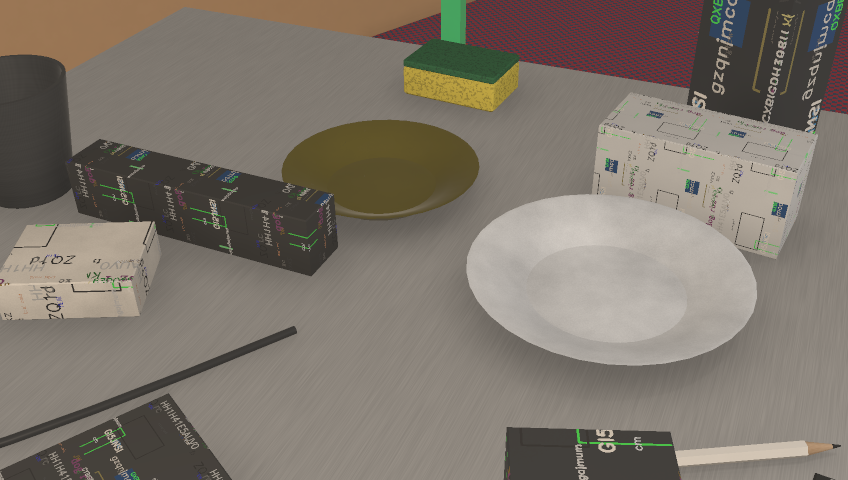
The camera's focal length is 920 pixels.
Of the surface at 182,289 and the surface at 371,95, nearest the camera position is the surface at 182,289.
The camera sees the plate located at 611,279 at a depth of 60.2 cm.
Looking at the box located at 206,205 and the pencil located at 750,453, the one further back is the box.
In this image, the depth of the surface at 75,177 is roughly 66.3 cm.
